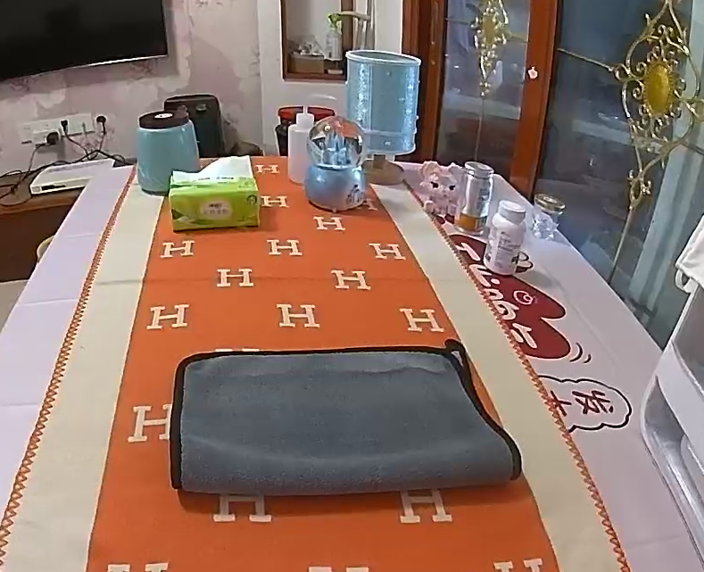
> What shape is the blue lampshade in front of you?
The lampshade is a cylinder.
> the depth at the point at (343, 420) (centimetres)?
48.1 cm
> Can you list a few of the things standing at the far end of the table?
Tissue pack, snow globe, lamp, blue jar, white squeeze bottle.
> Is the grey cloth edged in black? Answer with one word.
Yes
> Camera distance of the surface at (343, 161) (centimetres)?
89.7 cm
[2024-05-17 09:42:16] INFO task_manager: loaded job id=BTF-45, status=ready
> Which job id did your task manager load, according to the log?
The task manager loaded job id BTF-45.
